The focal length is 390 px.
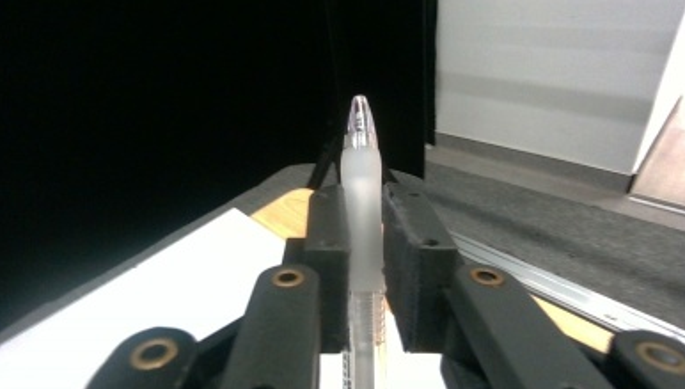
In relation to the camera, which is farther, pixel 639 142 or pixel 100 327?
pixel 639 142

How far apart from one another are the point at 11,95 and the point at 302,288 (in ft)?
2.520

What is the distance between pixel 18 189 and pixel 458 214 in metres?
1.255

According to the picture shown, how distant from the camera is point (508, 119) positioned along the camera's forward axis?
1544 millimetres

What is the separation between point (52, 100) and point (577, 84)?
1.466 meters

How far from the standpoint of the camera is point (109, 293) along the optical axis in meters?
0.359

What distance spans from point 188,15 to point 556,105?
1236 mm

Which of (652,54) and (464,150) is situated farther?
(464,150)

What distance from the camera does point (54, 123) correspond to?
655mm

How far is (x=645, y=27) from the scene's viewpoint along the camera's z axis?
3.706 feet

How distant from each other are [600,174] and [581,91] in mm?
314

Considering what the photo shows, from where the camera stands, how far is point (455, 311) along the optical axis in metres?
0.068

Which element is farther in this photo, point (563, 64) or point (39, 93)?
point (563, 64)

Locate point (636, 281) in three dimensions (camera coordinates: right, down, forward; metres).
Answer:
(0.811, 0.241, 1.086)

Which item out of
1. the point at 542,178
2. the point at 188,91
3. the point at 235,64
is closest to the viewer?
the point at 188,91

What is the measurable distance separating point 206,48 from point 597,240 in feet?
4.115

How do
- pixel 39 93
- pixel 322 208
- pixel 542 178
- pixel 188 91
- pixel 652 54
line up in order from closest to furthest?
pixel 322 208 → pixel 39 93 → pixel 188 91 → pixel 652 54 → pixel 542 178

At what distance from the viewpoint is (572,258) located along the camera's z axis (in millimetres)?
1181

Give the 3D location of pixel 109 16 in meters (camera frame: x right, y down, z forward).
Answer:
(-0.428, -0.326, 0.688)

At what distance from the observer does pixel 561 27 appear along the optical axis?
1260 millimetres

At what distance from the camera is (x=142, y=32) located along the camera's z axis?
74.3 centimetres

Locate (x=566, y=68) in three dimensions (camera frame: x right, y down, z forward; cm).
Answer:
(75.1, -42.2, 130.8)

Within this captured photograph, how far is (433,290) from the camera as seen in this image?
7.5 cm
